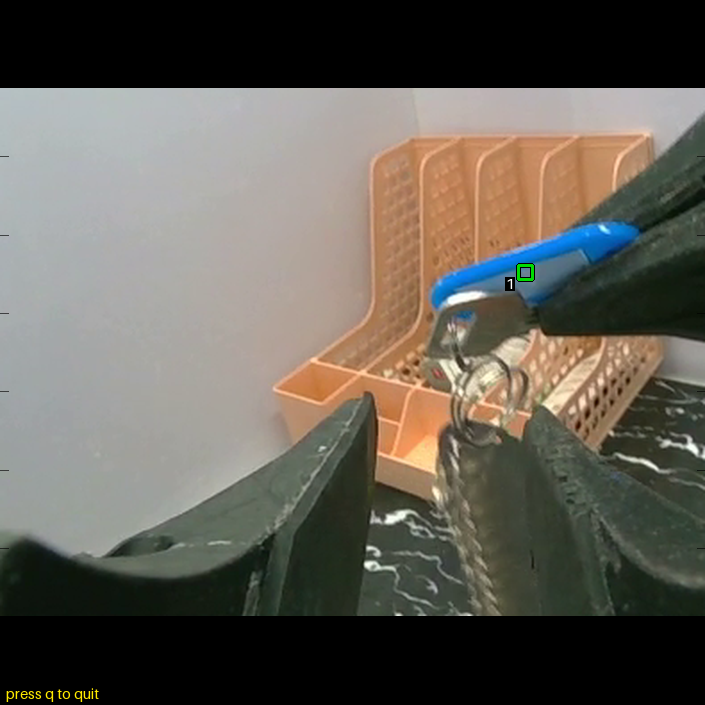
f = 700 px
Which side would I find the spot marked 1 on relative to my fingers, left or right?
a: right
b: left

a

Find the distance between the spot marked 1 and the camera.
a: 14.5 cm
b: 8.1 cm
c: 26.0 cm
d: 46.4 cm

a

